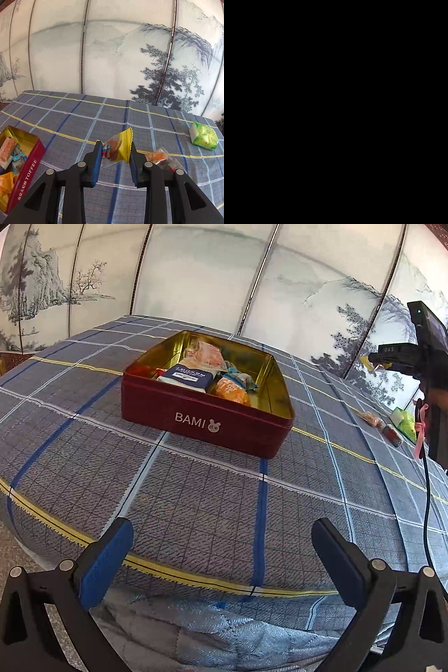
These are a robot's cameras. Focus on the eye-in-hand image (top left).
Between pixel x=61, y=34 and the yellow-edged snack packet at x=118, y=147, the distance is 730 mm.
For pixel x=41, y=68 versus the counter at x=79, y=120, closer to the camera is the counter at x=79, y=120.
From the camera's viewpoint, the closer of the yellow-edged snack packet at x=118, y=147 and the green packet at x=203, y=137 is the yellow-edged snack packet.
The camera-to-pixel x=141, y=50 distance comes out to 492 mm.
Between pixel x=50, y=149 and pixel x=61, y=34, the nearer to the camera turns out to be pixel x=50, y=149.
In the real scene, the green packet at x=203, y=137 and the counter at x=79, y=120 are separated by 469 mm, point to point.
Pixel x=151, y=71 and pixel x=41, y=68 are 780 mm apart.
